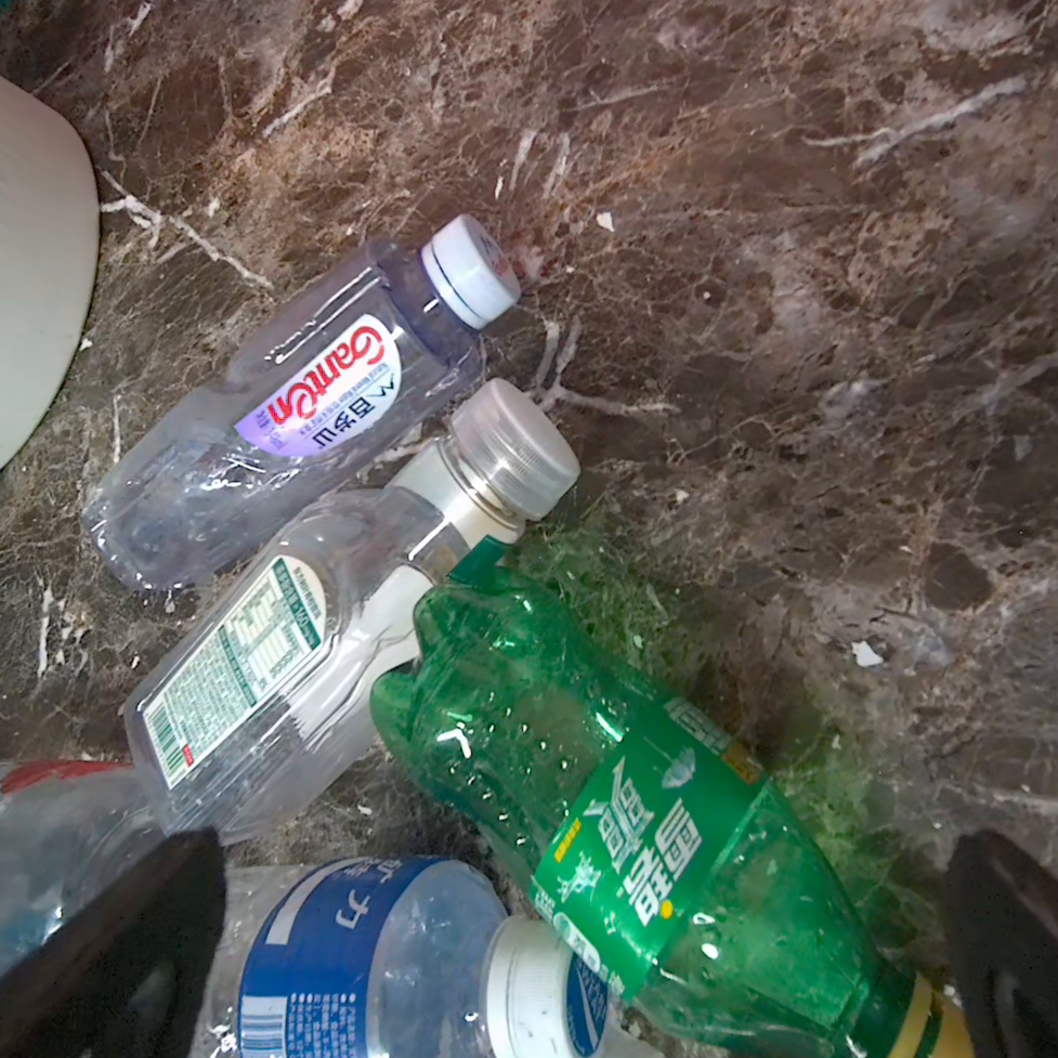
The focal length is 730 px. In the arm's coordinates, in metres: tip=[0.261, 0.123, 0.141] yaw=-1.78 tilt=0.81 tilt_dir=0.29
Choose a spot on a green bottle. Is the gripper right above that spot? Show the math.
Green bottle: at (605, 795)
Spot straight below the gripper: (739, 763)
Error right in the picture ≈ -0.026 m
Error up in the picture ≈ -0.006 m
Picture right, in the arm's axes = (cos(yaw), sin(yaw)) = (cos(-1.78), sin(-1.78)) = (-0.208, -0.978)
Picture up, in the arm's axes = (-sin(yaw), cos(yaw)) = (0.978, -0.208)
Move = error right * picture right + error up * picture up = -0.026 * (-0.208, -0.978) + (-0.006) * (0.978, -0.208) = (0.000, 0.027) m
Goal = tip + move = (0.261, 0.123) + (0.000, 0.027) = (0.261, 0.150) m
Distance to move = sqrt(0.000^2 + 0.027^2) = 0.027 m
Lined up (within 0.02 m)? 0.027 >= 0.02, so no
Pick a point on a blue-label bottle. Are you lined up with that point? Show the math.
Blue-label bottle: at (358, 963)
Spot straight below the gripper: (739, 763)
Error right in the picture ≈ -0.097 m
Error up in the picture ≈ -0.049 m
Picture right, in the arm's axes = (cos(yaw), sin(yaw)) = (cos(-1.78), sin(-1.78)) = (-0.208, -0.978)
Picture up, in the arm's axes = (-sin(yaw), cos(yaw)) = (0.978, -0.208)
Move = error right * picture right + error up * picture up = -0.097 * (-0.208, -0.978) + (-0.049) * (0.978, -0.208) = (-0.028, 0.105) m
Goal = tip + move = (0.261, 0.123) + (-0.028, 0.105) = (0.233, 0.228) m
Distance to move = sqrt((-0.028)^2 + 0.105^2) = 0.109 m
Lined up (within 0.02 m)? 0.109 >= 0.02, so no
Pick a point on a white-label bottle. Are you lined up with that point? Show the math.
White-label bottle: at (270, 670)
Spot straight below the gripper: (739, 763)
Error right in the picture ≈ -0.131 m
Error up in the picture ≈ 0.018 m
Picture right, in the arm's axes = (cos(yaw), sin(yaw)) = (cos(-1.78), sin(-1.78)) = (-0.208, -0.978)
Picture up, in the arm's axes = (-sin(yaw), cos(yaw)) = (0.978, -0.208)
Move = error right * picture right + error up * picture up = -0.131 * (-0.208, -0.978) + 0.018 * (0.978, -0.208) = (0.045, 0.124) m
Goal = tip + move = (0.261, 0.123) + (0.045, 0.124) = (0.306, 0.247) m
Distance to move = sqrt(0.045^2 + 0.124^2) = 0.132 m
Lined up (within 0.02 m)? 0.132 >= 0.02, so no
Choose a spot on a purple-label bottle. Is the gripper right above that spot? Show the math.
Purple-label bottle: at (313, 389)
Spot straight below the gripper: (739, 763)
Error right in the picture ≈ -0.128 m
Error up in the picture ≈ 0.099 m
Picture right, in the arm's axes = (cos(yaw), sin(yaw)) = (cos(-1.78), sin(-1.78)) = (-0.208, -0.978)
Picture up, in the arm's axes = (-sin(yaw), cos(yaw)) = (0.978, -0.208)
Move = error right * picture right + error up * picture up = -0.128 * (-0.208, -0.978) + 0.099 * (0.978, -0.208) = (0.123, 0.105) m
Goal = tip + move = (0.261, 0.123) + (0.123, 0.105) = (0.384, 0.228) m
Distance to move = sqrt(0.123^2 + 0.105^2) = 0.162 m
Lined up (within 0.02 m)? 0.162 >= 0.02, so no
